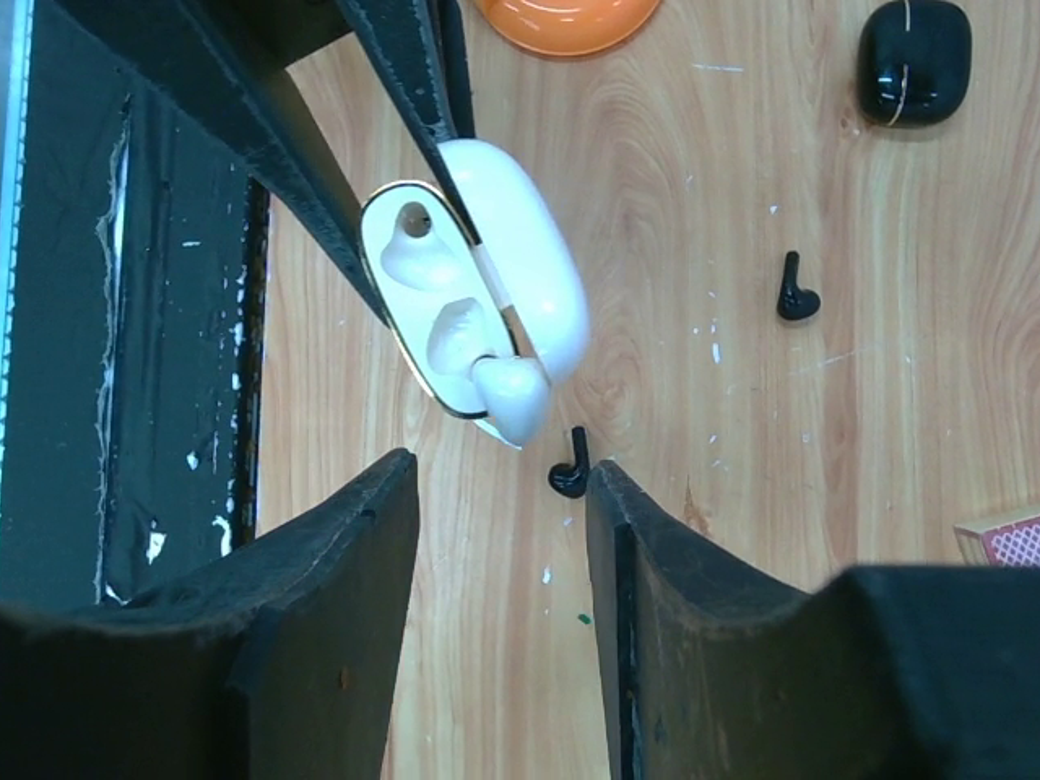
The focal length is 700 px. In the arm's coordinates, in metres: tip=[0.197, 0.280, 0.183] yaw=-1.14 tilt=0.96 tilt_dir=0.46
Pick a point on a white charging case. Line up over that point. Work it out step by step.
White charging case: pixel (489, 320)
Where the gripper would land: (534, 457)
Gap right in the picture ≈ -0.001 m
Gap up in the picture ≈ 0.031 m
Picture right, in the arm's axes = (cos(yaw), sin(yaw)) = (cos(-1.14), sin(-1.14)) = (0.418, -0.909)
Picture up, in the arm's axes = (-sin(yaw), cos(yaw)) = (0.909, 0.418)
Move = gap right × picture right + gap up × picture up = -0.001 × (0.418, -0.909) + 0.031 × (0.909, 0.418) = (0.028, 0.014) m
Goal = tip + move = (0.197, 0.280) + (0.028, 0.014) = (0.225, 0.294) m
Length of the move = √(0.028² + 0.014²) = 0.031 m
Lined up to begin with (within 0.02 m)? 0.031 ≥ 0.02, so no
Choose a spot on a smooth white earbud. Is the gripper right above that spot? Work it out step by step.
Smooth white earbud: pixel (507, 377)
Where the gripper would land: (534, 457)
Gap right in the picture ≈ 0.003 m
Gap up in the picture ≈ 0.018 m
Picture right, in the arm's axes = (cos(yaw), sin(yaw)) = (cos(-1.14), sin(-1.14)) = (0.418, -0.909)
Picture up, in the arm's axes = (-sin(yaw), cos(yaw)) = (0.909, 0.418)
Move = gap right × picture right + gap up × picture up = 0.003 × (0.418, -0.909) + 0.018 × (0.909, 0.418) = (0.018, 0.005) m
Goal = tip + move = (0.197, 0.280) + (0.018, 0.005) = (0.215, 0.285) m
Length of the move = √(0.018² + 0.005²) = 0.019 m
Lined up (within 0.02 m)? 0.019 < 0.02, so yes
